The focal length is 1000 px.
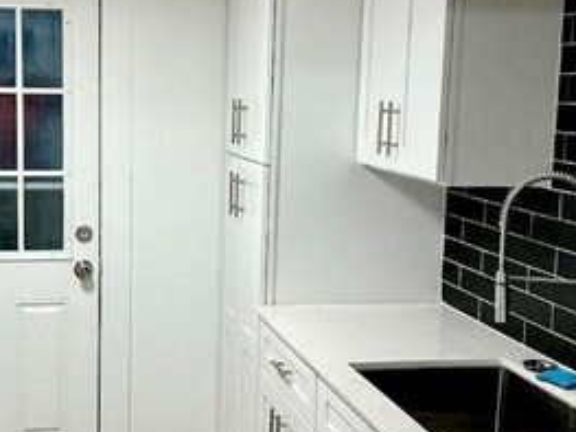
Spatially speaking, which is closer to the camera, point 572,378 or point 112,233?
point 572,378

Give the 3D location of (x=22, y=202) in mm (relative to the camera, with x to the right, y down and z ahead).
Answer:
(-981, -49, 3636)

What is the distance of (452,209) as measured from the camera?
330 centimetres

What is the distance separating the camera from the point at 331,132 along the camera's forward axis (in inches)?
127

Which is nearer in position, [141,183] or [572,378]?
[572,378]

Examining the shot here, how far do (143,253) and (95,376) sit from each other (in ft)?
1.68

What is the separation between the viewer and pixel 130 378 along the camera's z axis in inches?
150

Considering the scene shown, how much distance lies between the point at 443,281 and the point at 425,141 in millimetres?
776

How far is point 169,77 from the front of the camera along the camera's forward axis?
368cm

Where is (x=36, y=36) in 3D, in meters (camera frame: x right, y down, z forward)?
(-0.91, -0.65, 3.58)

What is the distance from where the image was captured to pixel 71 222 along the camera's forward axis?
3.69 metres

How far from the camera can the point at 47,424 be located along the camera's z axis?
3.76 metres

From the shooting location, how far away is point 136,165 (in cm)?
369

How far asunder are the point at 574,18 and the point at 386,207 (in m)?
0.91

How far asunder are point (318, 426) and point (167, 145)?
1.43 metres

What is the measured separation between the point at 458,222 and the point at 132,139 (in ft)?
4.03

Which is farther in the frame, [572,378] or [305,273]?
[305,273]

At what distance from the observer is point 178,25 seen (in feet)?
12.0

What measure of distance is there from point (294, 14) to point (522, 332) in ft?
3.86

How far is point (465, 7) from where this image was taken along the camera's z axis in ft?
8.62

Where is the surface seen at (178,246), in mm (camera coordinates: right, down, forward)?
(-417, 117, 3775)
